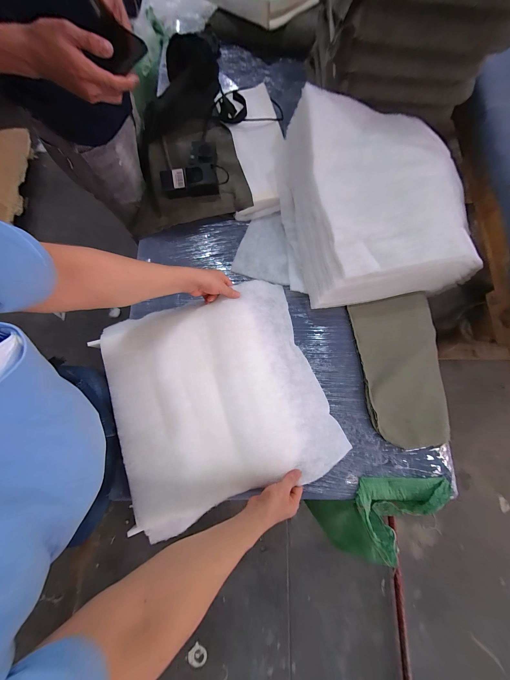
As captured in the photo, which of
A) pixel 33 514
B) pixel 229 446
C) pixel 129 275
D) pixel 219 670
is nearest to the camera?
pixel 33 514

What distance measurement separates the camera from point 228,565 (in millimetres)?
354

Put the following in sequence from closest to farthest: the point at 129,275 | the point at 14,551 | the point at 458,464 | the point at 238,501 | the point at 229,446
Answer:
1. the point at 14,551
2. the point at 129,275
3. the point at 229,446
4. the point at 238,501
5. the point at 458,464

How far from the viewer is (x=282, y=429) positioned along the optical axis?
51.2 centimetres

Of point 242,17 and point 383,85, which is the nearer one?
point 383,85

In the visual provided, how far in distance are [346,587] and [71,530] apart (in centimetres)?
132.9

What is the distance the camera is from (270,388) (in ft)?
1.76

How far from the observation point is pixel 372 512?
58.9cm

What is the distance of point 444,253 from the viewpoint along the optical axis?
1.791 ft

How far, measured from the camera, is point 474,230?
725mm

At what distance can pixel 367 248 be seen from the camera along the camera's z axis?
55.6 cm

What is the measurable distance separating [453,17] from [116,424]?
1.19 m

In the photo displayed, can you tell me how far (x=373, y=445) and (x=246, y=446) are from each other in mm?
341

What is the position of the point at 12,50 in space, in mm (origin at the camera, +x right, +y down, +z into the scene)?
(-377, -449, 343)

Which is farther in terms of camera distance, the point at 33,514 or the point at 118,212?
the point at 118,212

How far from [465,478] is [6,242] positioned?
191.0 cm

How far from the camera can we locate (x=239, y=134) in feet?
2.35

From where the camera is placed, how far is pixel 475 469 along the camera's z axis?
119.6 centimetres

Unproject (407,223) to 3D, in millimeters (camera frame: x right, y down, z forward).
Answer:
(383, -292, 555)

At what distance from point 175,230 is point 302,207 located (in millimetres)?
398

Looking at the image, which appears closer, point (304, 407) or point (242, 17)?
point (304, 407)

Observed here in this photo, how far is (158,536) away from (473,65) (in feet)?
4.53

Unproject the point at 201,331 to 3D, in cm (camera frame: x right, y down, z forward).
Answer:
(-13.7, -2.1, 56.9)
